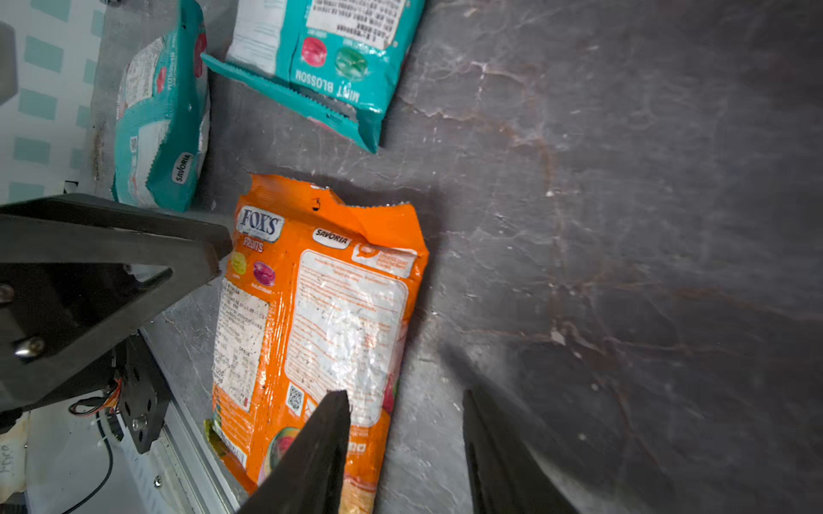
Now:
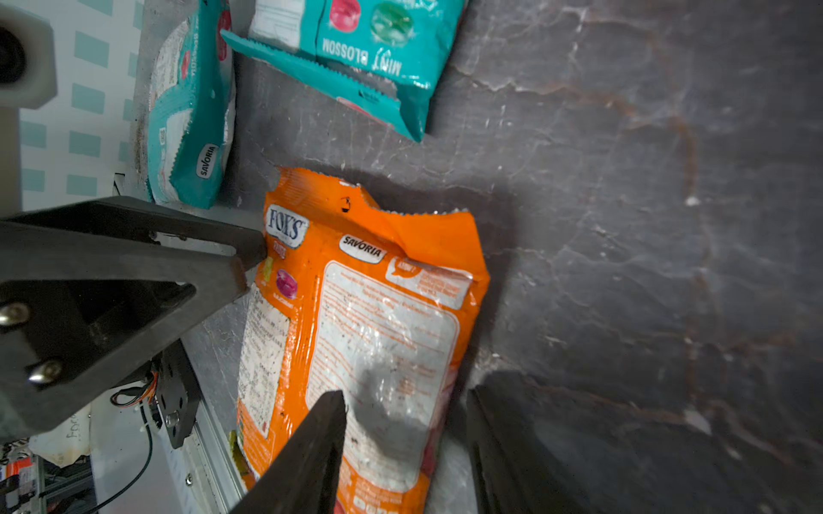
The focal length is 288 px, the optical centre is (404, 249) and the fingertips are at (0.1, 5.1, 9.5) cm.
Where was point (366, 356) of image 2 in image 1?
[337, 321]
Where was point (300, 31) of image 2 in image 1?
[276, 61]
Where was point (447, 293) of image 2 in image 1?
[399, 266]
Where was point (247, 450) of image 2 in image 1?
[226, 429]
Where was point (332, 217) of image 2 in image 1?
[305, 215]
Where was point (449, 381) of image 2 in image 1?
[401, 333]
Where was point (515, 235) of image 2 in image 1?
[445, 222]
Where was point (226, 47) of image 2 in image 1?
[202, 66]
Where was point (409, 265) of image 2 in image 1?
[369, 248]
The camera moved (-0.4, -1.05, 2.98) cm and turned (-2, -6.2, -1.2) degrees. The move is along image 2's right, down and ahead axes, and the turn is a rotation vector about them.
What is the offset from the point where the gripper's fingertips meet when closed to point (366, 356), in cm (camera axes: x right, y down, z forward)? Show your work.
Match in image 1: (337, 321)
Lens distortion: small
Without the rotation = (337, 321) rotated by (2, 6.2, 1.2) degrees = (368, 308)
Disparity in y = 308 - 356 = -48 px
Pixels from centre = 308 - 249 = 59 px
Depth = (focal length * move down - pixels from centre * move ahead) / disparity = (288 * (-1.05) - 59 * 2.98) / (-48) = (-302.4 - 175.82) / (-48) = -478.22 / (-48) = 10.0 cm
Right of the camera ≈ -1.3 cm
Down from the camera ≈ 3.5 cm
From the fingertips = (right, down, depth) - fingertips = (-1.3, 3.5, 10.0) - (0.1, 5.1, 9.5) = (-1.4, -1.6, 0.5) cm
Between the fingers? maybe
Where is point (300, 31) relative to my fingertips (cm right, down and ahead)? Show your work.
Match in image 1: (276, 61)
Lens distortion: small, but non-square pixels can throw off triangulation
Depth by eye ≈ 12.8 cm
Right of the camera ≈ -4.6 cm
Down from the camera ≈ -9.0 cm
From the fingertips = (right, down, depth) - fingertips = (-4.6, -9.0, 12.8) - (0.1, 5.1, 9.5) = (-4.7, -14.1, 3.3) cm
Between the fingers? no
